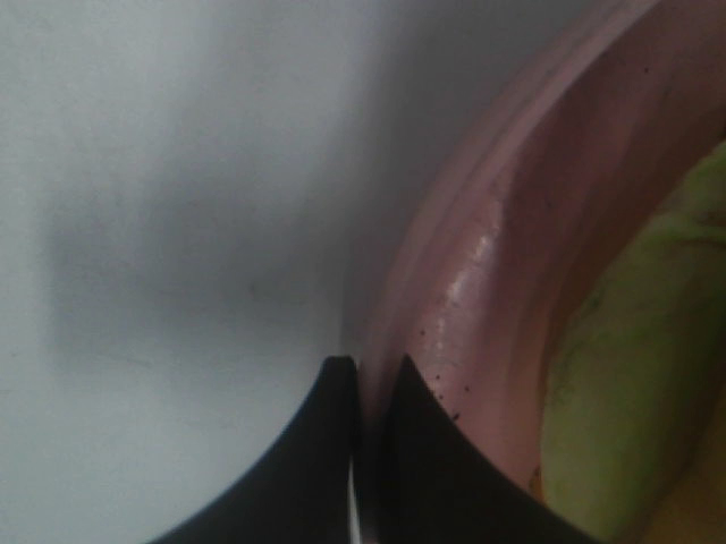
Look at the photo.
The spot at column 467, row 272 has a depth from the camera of 11.6 centimetres.
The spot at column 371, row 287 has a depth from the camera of 13.5 centimetres.
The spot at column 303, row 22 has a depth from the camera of 11.1 centimetres.
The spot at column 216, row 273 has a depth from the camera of 12.8 centimetres.
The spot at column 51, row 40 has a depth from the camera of 10.4 centimetres.
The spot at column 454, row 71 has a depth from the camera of 12.0 centimetres.
